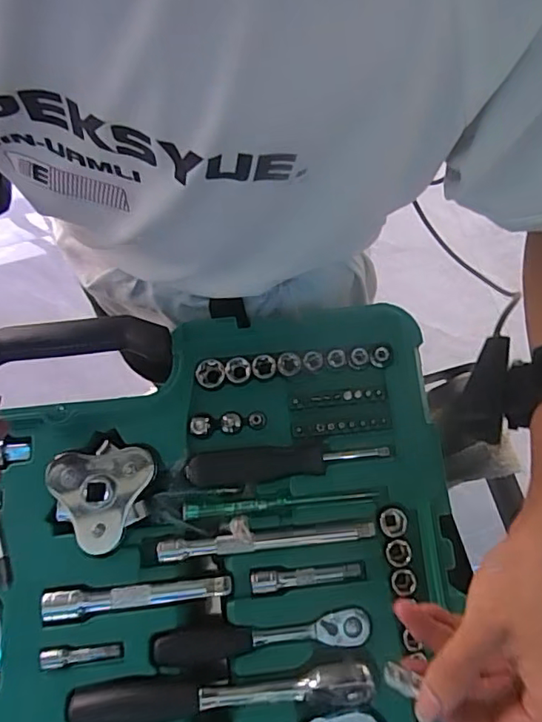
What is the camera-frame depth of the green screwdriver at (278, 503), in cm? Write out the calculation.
Opposite edges: (182, 513), (377, 494)
Real span across the line of sight: about 14.3 cm
Span in pixels = sqrt((377 - 182)^2 + (513 - 494)^2) = 196 px
Focal length: about 540 px
Distance = focal length * real span / span in pixels = 540 * 14.3 / 196 = 39.4 cm
